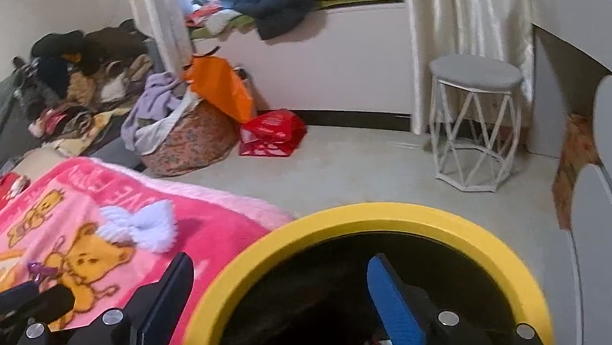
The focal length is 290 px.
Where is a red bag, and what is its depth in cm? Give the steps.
Position in the image: (273, 134)
Edges: (240, 133), (305, 133)
Span in the image = 305 − 240 = 65 px
Actual span ≈ 35.1 cm
Distance from the camera = focal length × actual span ÷ span in the image = 290 × 35.1 ÷ 65 = 156.6 cm
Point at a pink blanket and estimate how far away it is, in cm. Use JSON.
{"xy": [51, 224], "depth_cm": 41.1}
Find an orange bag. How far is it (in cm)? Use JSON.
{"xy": [210, 76], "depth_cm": 141.1}
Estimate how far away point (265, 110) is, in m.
1.761
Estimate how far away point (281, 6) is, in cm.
122.2
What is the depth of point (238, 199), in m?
0.372
